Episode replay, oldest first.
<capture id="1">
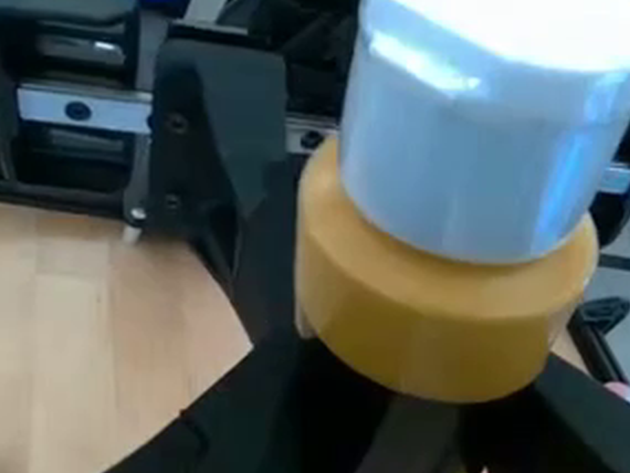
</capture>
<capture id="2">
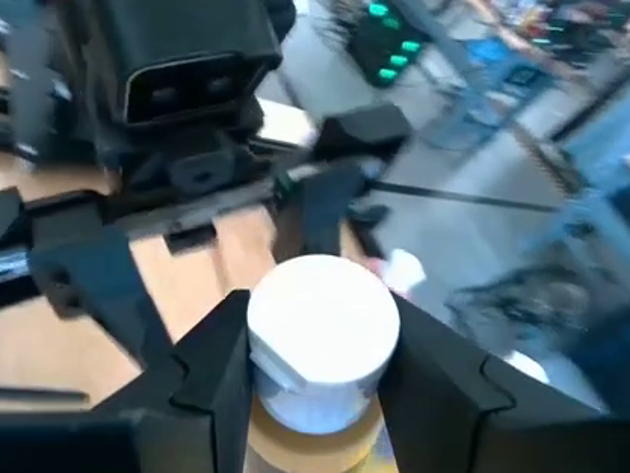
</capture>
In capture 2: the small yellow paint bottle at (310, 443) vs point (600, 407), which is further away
Point (600, 407).
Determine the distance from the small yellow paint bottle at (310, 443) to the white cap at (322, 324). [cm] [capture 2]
Approximately 2.9 centimeters.
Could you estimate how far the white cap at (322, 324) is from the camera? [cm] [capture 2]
Approximately 8.8 centimeters.
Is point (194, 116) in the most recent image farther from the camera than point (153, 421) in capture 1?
No.
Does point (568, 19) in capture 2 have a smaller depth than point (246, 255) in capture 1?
No.
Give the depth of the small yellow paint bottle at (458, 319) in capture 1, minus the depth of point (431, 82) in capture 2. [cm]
-402.4 centimeters.
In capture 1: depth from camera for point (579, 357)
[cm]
Approximately 65.7 centimeters.
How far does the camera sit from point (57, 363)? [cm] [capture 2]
Approximately 35.3 centimeters.
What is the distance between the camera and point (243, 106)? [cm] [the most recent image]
Approximately 17.3 centimeters.
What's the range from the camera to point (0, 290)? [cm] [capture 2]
Approximately 16.5 centimeters.
